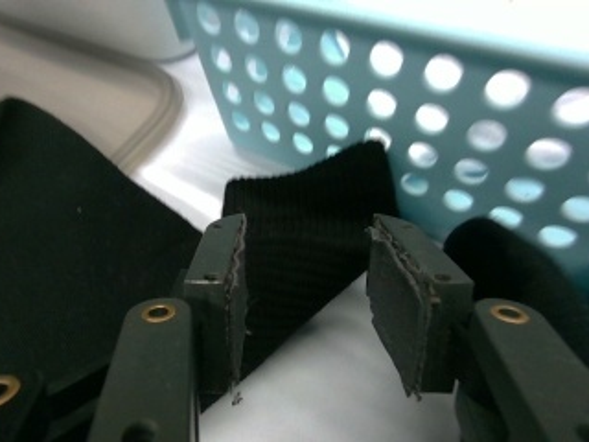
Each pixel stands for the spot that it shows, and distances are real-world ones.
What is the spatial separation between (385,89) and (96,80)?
18.4 centimetres

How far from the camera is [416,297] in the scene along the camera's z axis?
7.7 cm

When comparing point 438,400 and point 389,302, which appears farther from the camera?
point 438,400

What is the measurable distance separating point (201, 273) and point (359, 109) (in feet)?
0.254

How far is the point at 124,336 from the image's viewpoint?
60 millimetres

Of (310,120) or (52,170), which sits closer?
(310,120)

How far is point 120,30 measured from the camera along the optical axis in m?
0.213

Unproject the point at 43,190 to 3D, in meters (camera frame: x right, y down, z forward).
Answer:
(-0.115, -0.014, 0.176)

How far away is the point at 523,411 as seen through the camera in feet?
0.168

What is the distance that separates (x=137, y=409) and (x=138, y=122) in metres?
0.180

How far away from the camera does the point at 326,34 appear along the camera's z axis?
10.8 cm

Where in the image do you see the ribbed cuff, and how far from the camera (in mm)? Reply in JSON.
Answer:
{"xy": [317, 209], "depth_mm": 125}

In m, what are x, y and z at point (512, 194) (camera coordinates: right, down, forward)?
(0.064, -0.008, 0.120)

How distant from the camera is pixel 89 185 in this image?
0.175m

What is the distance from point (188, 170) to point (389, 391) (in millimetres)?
123

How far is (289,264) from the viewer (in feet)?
0.375

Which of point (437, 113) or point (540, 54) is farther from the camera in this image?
point (437, 113)

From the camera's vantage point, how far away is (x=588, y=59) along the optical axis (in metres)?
0.081
